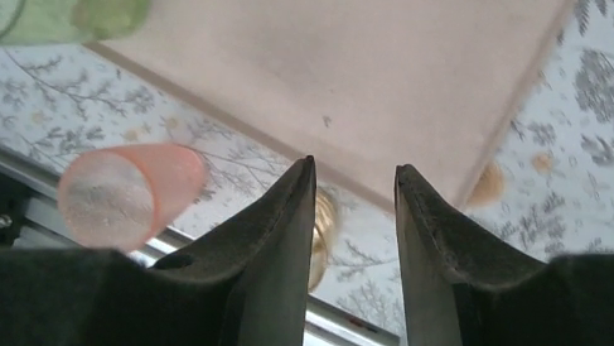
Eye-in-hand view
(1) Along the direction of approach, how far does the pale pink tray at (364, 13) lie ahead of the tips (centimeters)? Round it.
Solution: about 23 centimeters
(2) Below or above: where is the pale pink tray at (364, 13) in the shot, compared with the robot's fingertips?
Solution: above
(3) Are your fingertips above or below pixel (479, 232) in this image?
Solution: above
